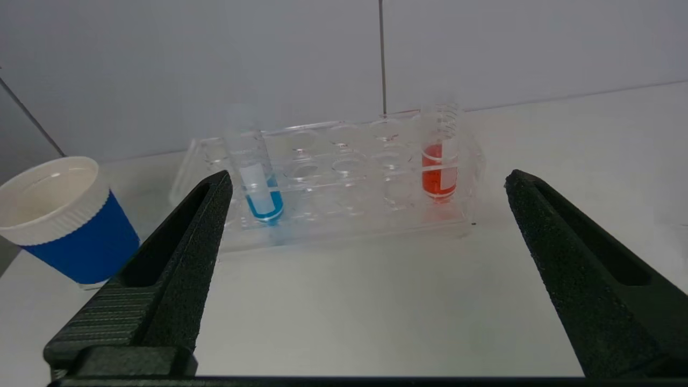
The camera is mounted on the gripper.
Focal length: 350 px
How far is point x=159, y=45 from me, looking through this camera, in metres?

0.368 m.

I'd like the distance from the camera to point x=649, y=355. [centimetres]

6.0 cm.

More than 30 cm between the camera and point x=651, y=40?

Yep.

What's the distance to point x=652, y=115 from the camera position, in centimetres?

40.6 cm.

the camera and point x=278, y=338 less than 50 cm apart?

Yep.

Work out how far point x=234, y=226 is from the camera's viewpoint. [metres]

0.342 m.

